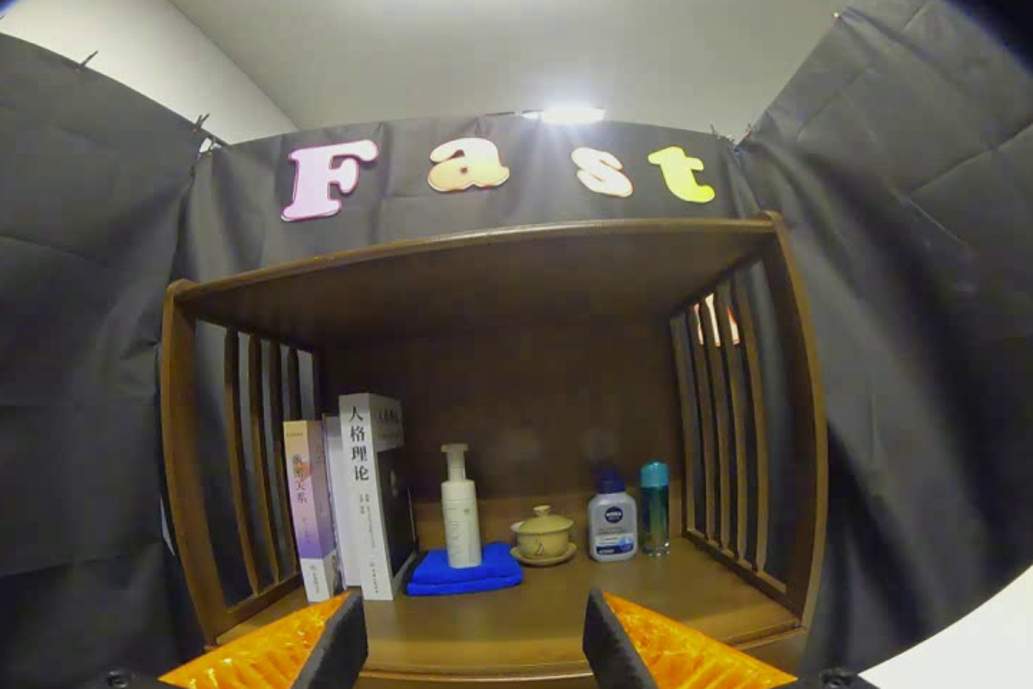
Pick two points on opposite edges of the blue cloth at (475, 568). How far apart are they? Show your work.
Physical size ≈ 12.9 cm
Edges: (410, 576), (519, 563)
Size in pixels = sqrt((519 - 410)^2 + (576 - 563)^2) = 110 px
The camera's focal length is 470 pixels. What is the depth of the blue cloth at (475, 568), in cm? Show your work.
Distance from the camera = focal length * physical size / size in pixels = 470 * 12.9 / 110 = 55.1 cm
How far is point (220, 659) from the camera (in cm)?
8.8
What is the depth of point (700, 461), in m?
0.556
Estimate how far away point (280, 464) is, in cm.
54.5
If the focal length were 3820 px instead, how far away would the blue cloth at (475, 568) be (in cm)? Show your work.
Distance from the camera = focal length * physical size / size in pixels = 3820 * 12.9 / 110 = 448.0 cm
